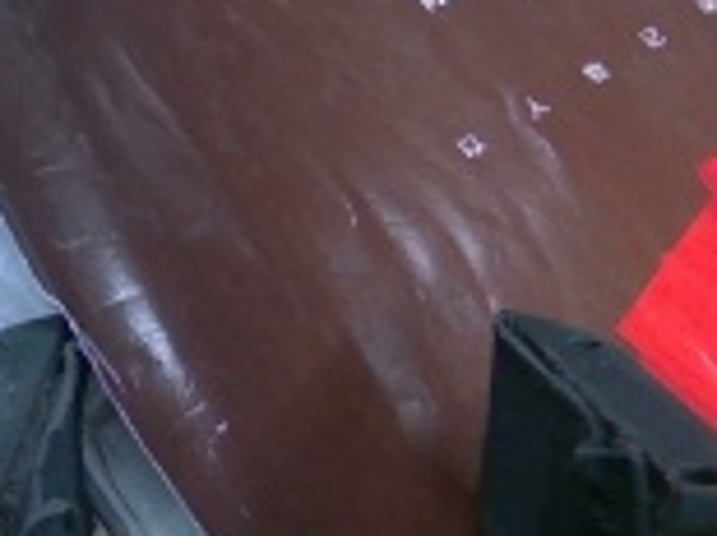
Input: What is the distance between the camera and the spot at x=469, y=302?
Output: 11.4 cm
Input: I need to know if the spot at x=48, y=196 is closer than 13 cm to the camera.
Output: yes
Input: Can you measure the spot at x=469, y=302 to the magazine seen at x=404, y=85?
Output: 3.2 cm
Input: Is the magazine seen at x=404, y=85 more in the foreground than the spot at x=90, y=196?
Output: no
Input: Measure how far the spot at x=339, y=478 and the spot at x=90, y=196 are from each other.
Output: 3.9 cm
